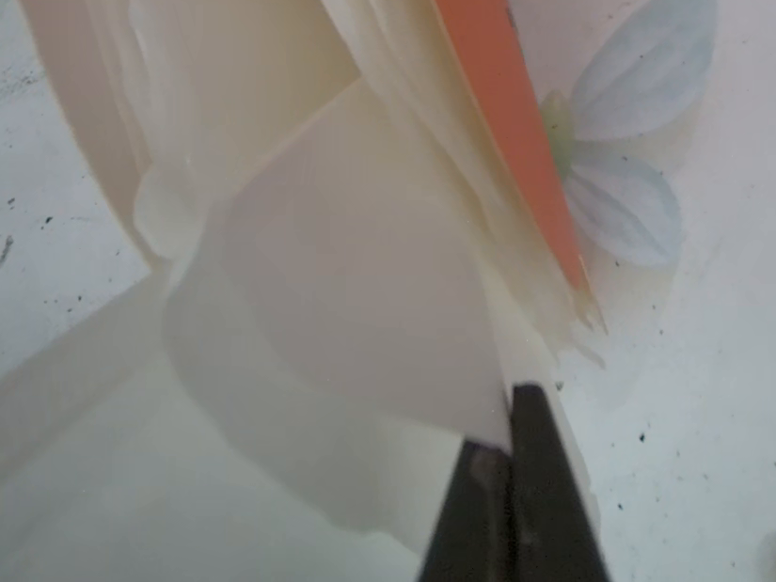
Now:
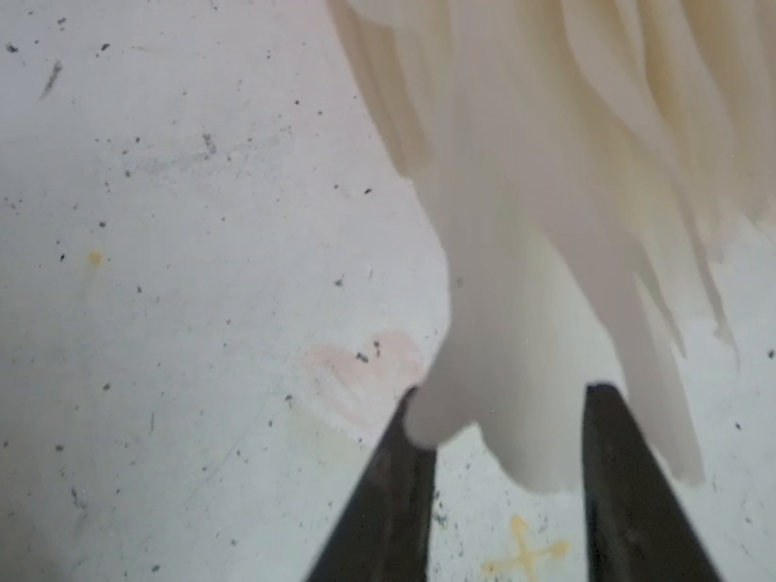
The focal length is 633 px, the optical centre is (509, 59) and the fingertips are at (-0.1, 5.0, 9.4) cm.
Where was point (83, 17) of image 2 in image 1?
[28, 196]
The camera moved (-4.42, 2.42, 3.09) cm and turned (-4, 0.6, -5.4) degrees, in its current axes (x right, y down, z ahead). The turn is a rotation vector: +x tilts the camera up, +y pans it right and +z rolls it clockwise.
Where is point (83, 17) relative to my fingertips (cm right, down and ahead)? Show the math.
In image 1: (28, 196)
Lens distortion: small, but non-square pixels can throw off triangulation
Depth ~ 18.4 cm
Right of the camera = (x - centre x) * depth / focal length = (83 - 509) * 18.4 / 633 = -12.4 cm
Down from the camera = (y - centre y) * depth / focal length = (17 - 59) * 18.4 / 633 = -1.2 cm
Offset = (right, down, depth) - fingertips = (-12.4, -1.2, 18.4) - (-0.1, 5.0, 9.4) = (-12.3, -6.2, 9.0) cm
Between the fingers? no
